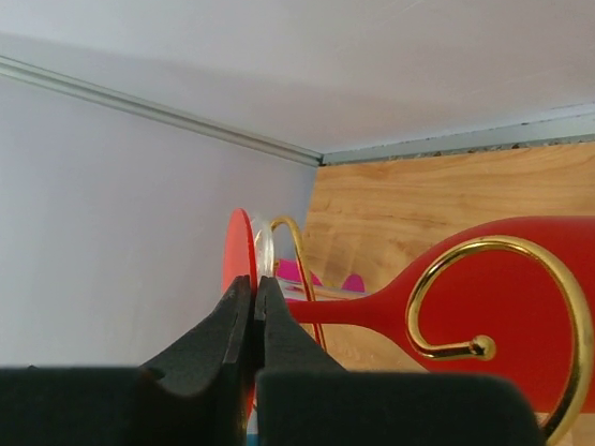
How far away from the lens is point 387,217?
0.743 meters

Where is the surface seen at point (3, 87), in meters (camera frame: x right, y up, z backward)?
(-0.549, 0.253, -0.829)

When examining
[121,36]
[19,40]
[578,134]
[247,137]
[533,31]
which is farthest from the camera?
[247,137]

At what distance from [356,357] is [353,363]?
0.013 metres

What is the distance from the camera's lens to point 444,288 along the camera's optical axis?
0.548ft

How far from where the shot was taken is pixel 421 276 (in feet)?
0.549

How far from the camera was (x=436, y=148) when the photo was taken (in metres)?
0.680

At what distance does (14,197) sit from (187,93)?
0.401 metres

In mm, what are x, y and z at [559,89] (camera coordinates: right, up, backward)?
(245, 125, -440)

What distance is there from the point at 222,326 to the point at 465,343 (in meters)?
0.098

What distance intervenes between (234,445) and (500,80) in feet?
1.558

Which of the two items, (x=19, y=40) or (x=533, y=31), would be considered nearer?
(x=533, y=31)

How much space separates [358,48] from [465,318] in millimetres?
353

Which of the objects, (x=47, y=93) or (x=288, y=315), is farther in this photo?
(x=47, y=93)

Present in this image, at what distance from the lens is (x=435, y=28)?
1.244ft

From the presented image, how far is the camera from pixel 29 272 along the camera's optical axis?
2.880ft

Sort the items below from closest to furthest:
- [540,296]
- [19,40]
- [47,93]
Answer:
1. [540,296]
2. [19,40]
3. [47,93]

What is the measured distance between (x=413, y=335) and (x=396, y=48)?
34.3cm

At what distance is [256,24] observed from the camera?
17.61 inches

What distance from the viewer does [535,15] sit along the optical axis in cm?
33.2

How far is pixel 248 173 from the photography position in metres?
1.026

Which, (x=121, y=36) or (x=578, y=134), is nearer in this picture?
(x=578, y=134)

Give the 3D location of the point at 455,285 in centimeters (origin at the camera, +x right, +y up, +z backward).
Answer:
(5.6, -2.2, -16.7)
